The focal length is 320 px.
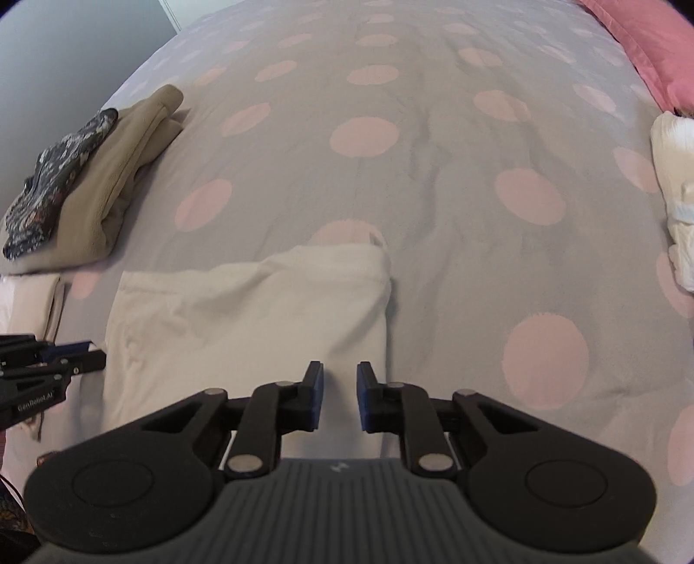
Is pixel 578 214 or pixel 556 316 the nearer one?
pixel 556 316

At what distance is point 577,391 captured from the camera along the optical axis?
17.9 centimetres

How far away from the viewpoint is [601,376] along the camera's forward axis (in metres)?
0.18

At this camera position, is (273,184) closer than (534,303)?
No

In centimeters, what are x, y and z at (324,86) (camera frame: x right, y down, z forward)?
(-2.2, -28.8, 39.0)

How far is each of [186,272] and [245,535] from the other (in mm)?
269

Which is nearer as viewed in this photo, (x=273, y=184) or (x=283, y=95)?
(x=273, y=184)

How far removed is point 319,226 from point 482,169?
0.17 m

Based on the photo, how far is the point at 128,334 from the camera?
251mm

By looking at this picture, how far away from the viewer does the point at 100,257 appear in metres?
0.31

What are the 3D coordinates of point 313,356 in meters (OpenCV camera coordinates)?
(-0.015, 0.036, 0.180)

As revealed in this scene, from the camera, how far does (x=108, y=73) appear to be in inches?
48.34

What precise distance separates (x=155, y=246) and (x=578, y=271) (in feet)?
1.36

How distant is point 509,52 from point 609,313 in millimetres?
454

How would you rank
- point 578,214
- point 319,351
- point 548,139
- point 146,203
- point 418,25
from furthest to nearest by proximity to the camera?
point 418,25 → point 146,203 → point 548,139 → point 578,214 → point 319,351

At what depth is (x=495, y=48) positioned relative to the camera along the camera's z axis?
382 mm

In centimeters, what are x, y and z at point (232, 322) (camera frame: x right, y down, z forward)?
(-8.0, 2.3, 23.4)

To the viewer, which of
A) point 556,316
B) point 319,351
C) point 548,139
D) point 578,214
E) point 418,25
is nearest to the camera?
point 319,351

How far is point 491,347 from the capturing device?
0.21m

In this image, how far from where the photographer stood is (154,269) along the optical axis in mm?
301

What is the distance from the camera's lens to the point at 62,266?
327 millimetres

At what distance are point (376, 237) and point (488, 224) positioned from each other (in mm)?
96

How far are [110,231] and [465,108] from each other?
45.0cm
